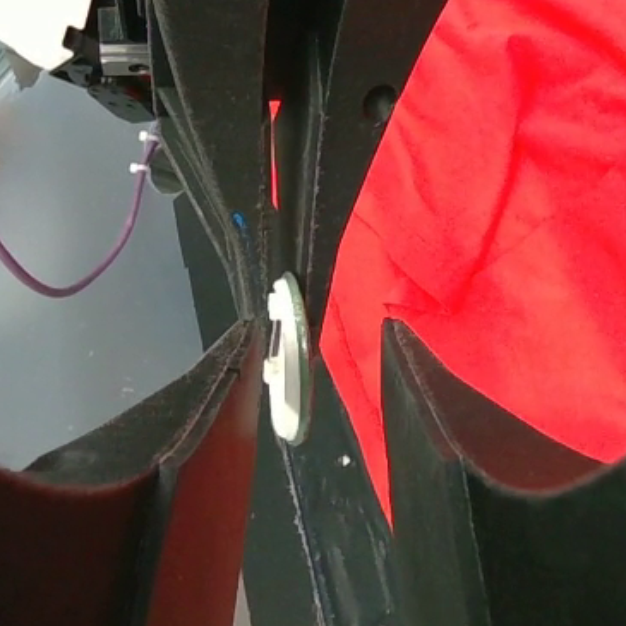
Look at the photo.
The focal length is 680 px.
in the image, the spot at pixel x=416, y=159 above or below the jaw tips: Above.
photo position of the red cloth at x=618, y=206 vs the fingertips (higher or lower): Higher.
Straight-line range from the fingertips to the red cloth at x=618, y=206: 22.3 cm.
